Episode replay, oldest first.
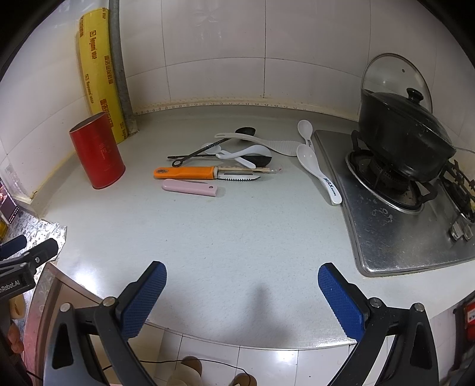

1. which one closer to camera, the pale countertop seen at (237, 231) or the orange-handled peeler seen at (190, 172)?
The pale countertop
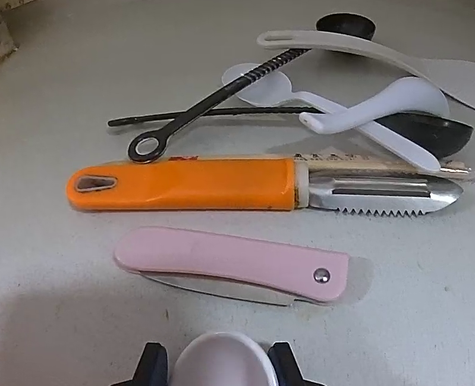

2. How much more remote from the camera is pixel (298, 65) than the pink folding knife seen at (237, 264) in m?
0.095 m
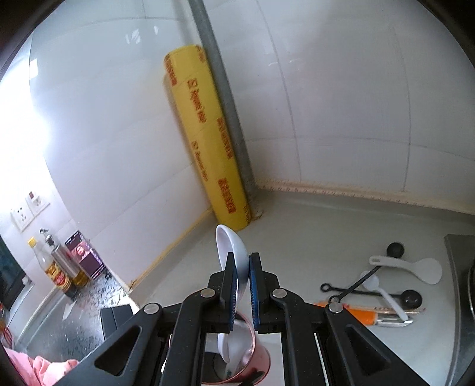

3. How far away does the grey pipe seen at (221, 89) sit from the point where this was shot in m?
0.323 m
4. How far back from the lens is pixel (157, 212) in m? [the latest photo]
0.366 m
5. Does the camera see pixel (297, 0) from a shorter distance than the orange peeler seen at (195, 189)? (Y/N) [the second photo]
N
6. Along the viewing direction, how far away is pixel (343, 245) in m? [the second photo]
0.150 m
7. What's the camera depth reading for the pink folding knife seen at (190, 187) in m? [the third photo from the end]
0.281 m
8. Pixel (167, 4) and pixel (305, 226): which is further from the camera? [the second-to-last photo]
Pixel (167, 4)
